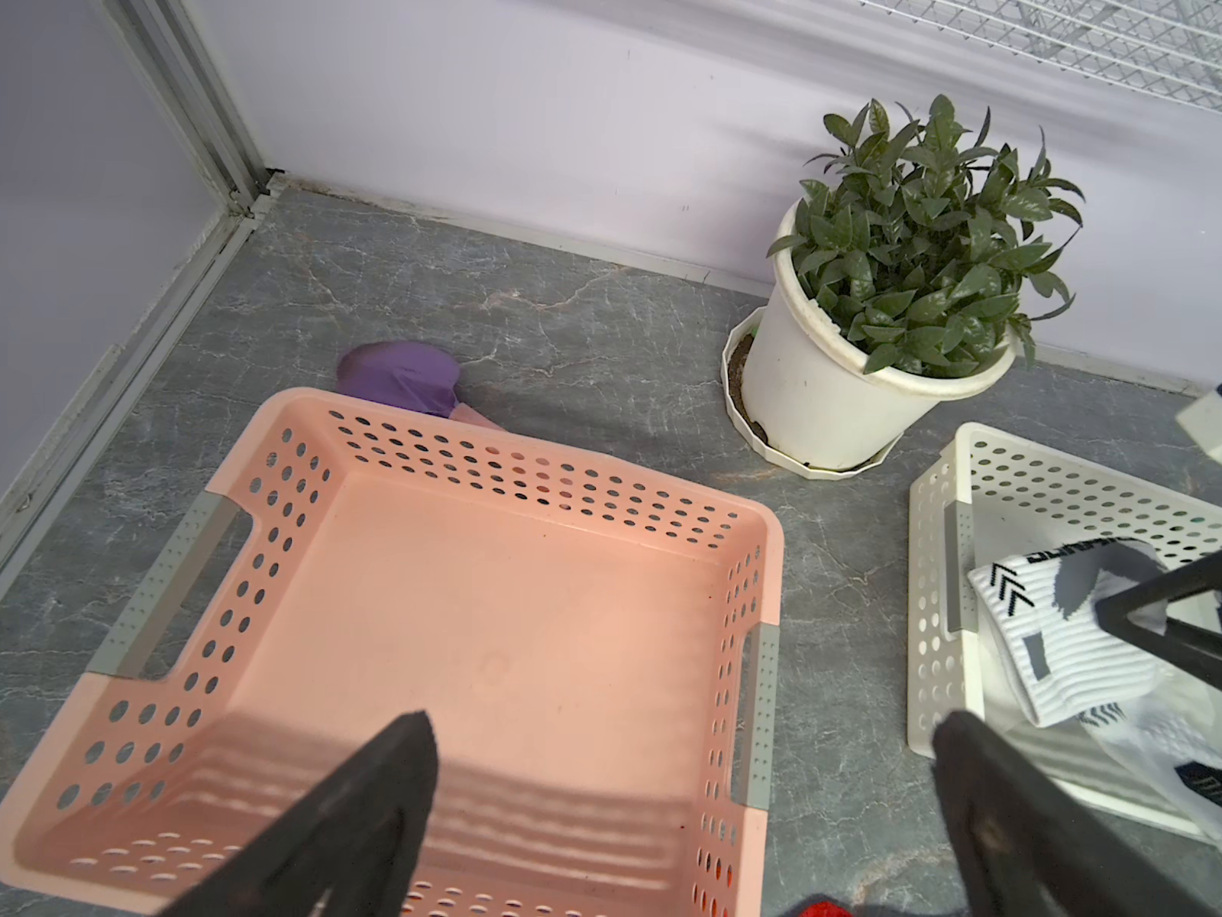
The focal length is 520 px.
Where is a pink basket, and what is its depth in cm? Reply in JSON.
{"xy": [539, 468], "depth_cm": 31.7}
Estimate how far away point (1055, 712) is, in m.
0.299
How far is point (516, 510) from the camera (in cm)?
35.9
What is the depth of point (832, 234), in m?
0.307
